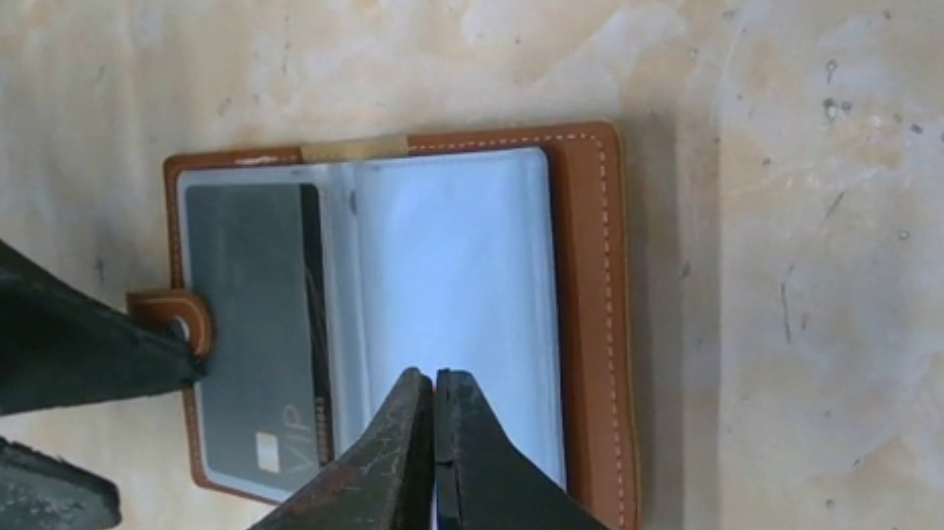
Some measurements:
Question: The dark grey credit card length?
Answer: ~3.4 inches

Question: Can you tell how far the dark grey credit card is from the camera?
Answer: ~9.4 inches

